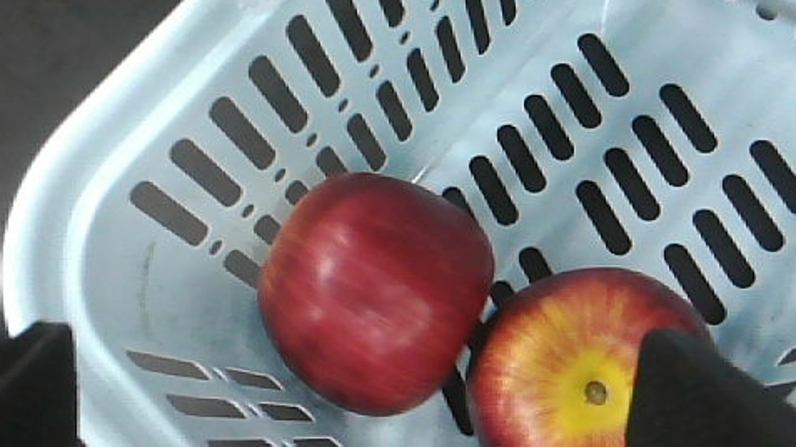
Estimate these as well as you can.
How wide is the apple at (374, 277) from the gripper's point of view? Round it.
7 cm.

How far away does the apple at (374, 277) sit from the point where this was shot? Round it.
27 cm.

